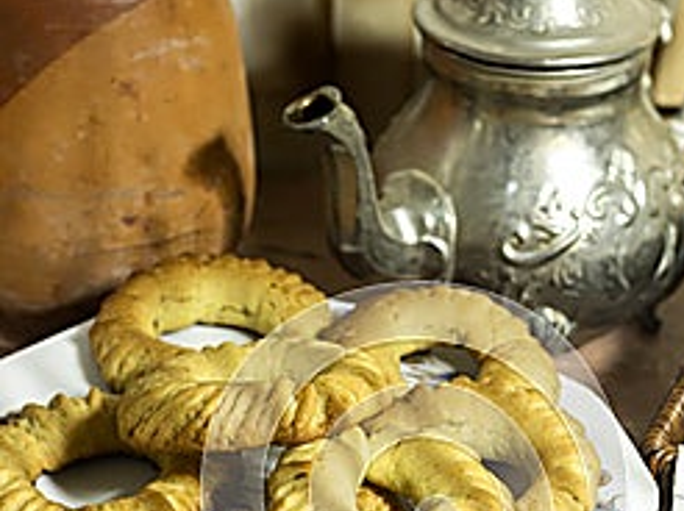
(1) Please tell me the depth of the teapot spout as seen from the camera. Measure in cm. A rough figure will do. Don't use digits.
Solution: one hundred fourteen centimetres
